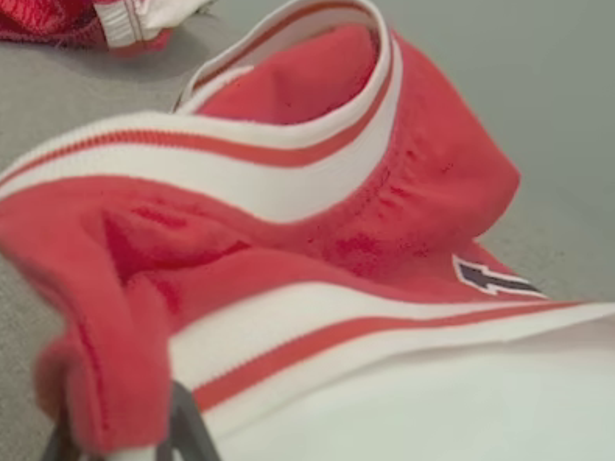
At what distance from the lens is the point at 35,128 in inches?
12.31

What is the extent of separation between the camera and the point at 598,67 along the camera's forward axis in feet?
2.26

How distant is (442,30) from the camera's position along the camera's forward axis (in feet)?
2.51

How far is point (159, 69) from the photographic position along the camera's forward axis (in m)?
0.40

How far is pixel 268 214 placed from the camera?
14.4 centimetres

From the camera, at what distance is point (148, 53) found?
16.11 inches

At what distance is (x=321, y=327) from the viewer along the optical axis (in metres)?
0.13
